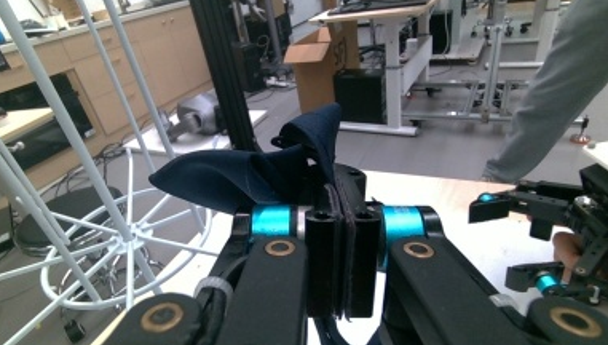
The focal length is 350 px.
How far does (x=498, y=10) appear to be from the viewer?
189.0 cm

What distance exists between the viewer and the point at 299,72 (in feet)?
7.443

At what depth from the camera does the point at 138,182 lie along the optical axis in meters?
2.081

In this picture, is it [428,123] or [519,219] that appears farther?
[428,123]

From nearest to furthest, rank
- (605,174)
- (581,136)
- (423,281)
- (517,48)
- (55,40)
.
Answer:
(423,281) → (605,174) → (581,136) → (55,40) → (517,48)

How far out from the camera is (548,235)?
0.349 meters

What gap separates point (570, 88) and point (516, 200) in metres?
0.891

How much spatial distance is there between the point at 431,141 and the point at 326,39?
3.232 feet

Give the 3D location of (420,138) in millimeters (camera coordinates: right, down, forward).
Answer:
(686, -202, 2066)

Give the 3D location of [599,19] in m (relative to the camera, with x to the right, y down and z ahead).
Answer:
(0.731, -0.378, 0.878)

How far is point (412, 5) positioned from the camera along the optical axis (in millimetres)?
1757

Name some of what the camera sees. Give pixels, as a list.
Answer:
- dark cloth (248,173)

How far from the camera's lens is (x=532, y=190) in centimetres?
35.8

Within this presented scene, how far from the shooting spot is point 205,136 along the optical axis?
243.9 centimetres

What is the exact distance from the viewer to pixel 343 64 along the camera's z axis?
7.633 feet

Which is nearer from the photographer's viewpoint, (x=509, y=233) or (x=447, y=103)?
(x=509, y=233)

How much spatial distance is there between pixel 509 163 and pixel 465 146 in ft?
2.094

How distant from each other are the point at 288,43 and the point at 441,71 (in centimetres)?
165.3
